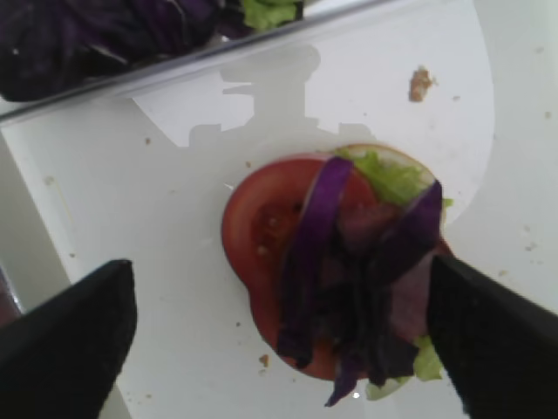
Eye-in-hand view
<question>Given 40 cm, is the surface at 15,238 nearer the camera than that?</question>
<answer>yes</answer>
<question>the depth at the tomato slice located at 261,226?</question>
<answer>around 16.0 cm</answer>
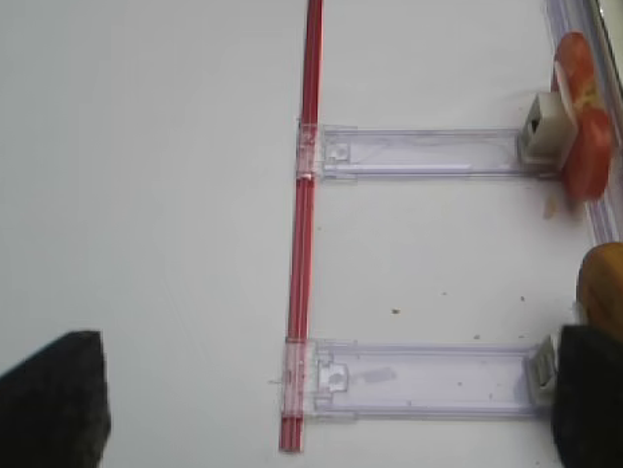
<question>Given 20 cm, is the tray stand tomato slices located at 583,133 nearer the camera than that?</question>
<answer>no</answer>
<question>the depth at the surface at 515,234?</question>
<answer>around 36.1 cm</answer>
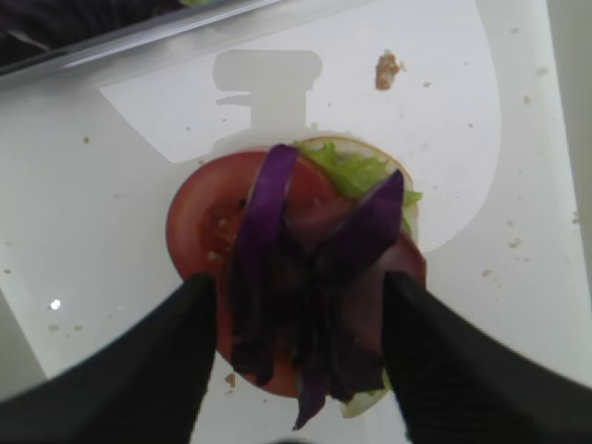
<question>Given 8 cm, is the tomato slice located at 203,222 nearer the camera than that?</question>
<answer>no</answer>
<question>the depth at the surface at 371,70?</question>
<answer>around 16.9 cm</answer>
